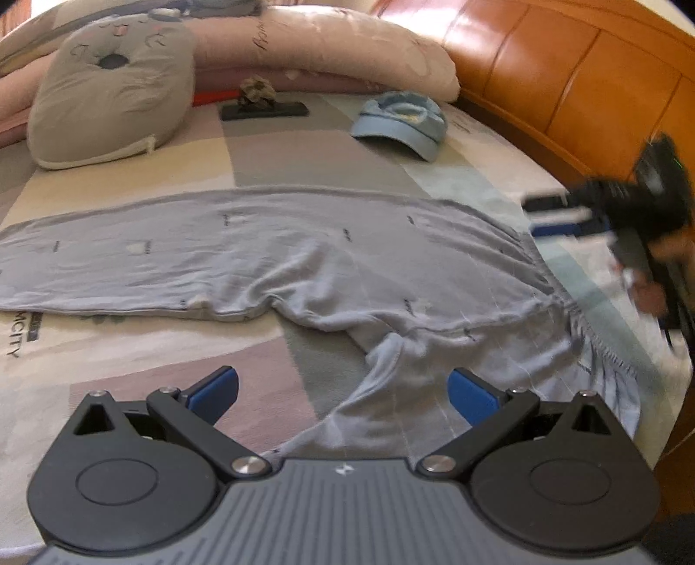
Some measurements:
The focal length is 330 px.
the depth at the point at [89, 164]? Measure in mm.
338
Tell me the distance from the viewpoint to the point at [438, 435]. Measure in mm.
196
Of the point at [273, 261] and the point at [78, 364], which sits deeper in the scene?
point at [273, 261]
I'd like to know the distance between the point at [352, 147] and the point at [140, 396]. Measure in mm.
443
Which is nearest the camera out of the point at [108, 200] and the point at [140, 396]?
point at [140, 396]
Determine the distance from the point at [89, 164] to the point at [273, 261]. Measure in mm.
358
